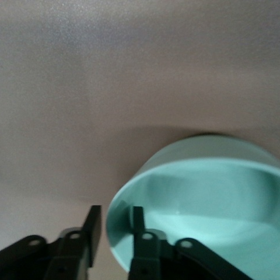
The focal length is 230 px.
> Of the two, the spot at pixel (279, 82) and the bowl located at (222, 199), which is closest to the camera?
the spot at pixel (279, 82)
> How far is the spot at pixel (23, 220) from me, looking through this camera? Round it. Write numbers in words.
twenty-three centimetres
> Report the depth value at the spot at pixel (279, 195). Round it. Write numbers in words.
fourteen centimetres
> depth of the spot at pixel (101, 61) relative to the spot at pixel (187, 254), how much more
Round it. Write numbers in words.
three centimetres
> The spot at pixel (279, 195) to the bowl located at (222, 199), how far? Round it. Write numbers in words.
three centimetres
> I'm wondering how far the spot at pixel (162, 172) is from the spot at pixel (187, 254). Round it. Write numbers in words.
six centimetres
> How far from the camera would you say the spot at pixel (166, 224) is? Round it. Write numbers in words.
sixteen centimetres
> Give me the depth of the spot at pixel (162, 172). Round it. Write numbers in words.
fifteen centimetres
